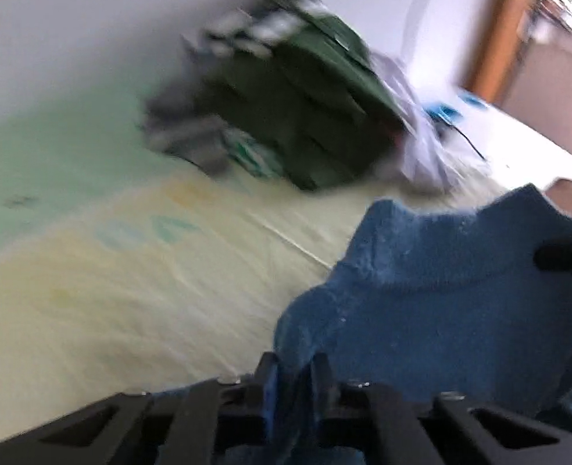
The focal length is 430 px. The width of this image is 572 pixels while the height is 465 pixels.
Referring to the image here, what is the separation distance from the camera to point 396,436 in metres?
0.069

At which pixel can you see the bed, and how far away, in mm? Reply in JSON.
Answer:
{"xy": [152, 290], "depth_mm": 311}

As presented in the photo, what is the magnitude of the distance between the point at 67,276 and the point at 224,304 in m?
0.125

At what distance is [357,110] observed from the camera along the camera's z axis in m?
0.459

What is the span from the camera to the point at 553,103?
86.97 inches

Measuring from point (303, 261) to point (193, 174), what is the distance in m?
0.156

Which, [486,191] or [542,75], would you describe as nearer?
[486,191]

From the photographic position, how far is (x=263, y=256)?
1.176 feet

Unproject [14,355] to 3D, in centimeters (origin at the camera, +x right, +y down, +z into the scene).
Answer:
(-18.4, 7.9, 24.2)

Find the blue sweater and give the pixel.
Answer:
(454,313)

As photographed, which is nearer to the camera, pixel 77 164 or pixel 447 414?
pixel 447 414

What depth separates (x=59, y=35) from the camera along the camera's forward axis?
44.3cm

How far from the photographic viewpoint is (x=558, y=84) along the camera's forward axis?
7.000ft

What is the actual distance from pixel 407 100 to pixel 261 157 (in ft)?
0.872

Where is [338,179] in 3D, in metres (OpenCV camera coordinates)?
(0.054, -0.055, 0.451)

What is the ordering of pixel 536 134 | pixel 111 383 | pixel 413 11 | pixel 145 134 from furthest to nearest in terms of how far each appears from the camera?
pixel 536 134 > pixel 413 11 > pixel 145 134 > pixel 111 383

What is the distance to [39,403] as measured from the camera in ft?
0.731

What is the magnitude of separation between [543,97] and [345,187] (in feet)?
8.071

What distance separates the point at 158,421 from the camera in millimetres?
80
